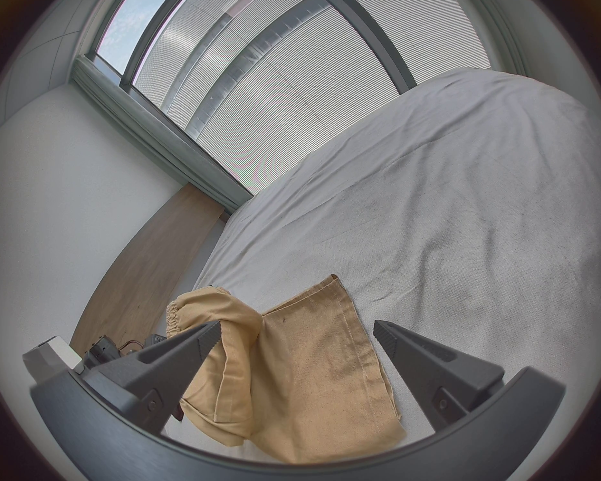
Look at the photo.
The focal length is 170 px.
Operator: Give me the depth of the point at <297, 170>.
A: 340.6 centimetres
B: 88.8 centimetres
C: 173.9 centimetres
Robot: B: 88.8 centimetres
Operator: Give me the depth of the point at <308, 279>.
A: 19.1 centimetres
B: 11.3 centimetres
C: 32.5 centimetres
Robot: C: 32.5 centimetres
Operator: Give me the depth of the point at <269, 224>.
A: 63.6 centimetres
B: 40.7 centimetres
Robot: A: 63.6 centimetres
Operator: Give me the depth of the point at <263, 152>.
A: 184.9 centimetres
B: 111.3 centimetres
C: 40.4 centimetres
D: 67.0 centimetres
Robot: B: 111.3 centimetres
Operator: Give me the depth of the point at <334, 253>.
A: 50.0 centimetres
B: 32.1 centimetres
Robot: B: 32.1 centimetres
Operator: Give me the depth of the point at <252, 207>.
A: 105.4 centimetres
B: 34.6 centimetres
C: 60.4 centimetres
D: 183.9 centimetres
Robot: A: 105.4 centimetres
Operator: Say the depth of the point at <208, 101>.
A: 86.3 centimetres
B: 28.0 centimetres
C: 16.0 centimetres
D: 49.2 centimetres
Robot: A: 86.3 centimetres
